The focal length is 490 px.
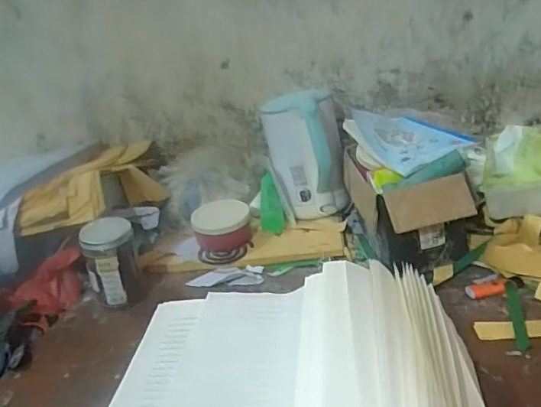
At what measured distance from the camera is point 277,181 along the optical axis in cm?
101.2

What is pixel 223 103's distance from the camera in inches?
45.53

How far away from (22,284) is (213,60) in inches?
24.36

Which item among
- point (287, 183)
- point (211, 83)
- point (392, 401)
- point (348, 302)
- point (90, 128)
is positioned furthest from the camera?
point (90, 128)

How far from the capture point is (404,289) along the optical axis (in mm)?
532

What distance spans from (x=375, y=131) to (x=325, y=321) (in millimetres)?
477

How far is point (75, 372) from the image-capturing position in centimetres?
70.8

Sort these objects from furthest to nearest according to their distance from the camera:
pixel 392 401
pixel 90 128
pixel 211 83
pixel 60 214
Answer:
pixel 90 128
pixel 211 83
pixel 60 214
pixel 392 401

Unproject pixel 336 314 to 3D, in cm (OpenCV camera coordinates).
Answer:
(7.1, 11.9, 52.4)

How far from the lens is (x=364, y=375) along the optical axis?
0.44 meters

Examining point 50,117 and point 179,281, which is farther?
point 50,117

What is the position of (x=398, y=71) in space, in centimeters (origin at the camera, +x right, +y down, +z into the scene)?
(26.7, -27.5, 101.6)

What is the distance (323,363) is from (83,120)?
3.358ft

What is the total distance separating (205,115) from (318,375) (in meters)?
0.83

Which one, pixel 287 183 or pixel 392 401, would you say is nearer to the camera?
pixel 392 401

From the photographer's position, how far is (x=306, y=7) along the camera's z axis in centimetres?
99.9

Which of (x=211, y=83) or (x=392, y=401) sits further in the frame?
(x=211, y=83)

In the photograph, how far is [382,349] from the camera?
1.501 feet

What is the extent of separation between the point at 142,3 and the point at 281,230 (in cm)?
61.5

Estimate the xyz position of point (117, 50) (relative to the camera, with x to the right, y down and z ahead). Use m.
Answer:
(-0.370, -0.368, 1.177)

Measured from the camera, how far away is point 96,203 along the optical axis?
89.6 cm

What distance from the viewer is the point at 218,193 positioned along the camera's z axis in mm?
1066

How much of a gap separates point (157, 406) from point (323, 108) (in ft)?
2.16
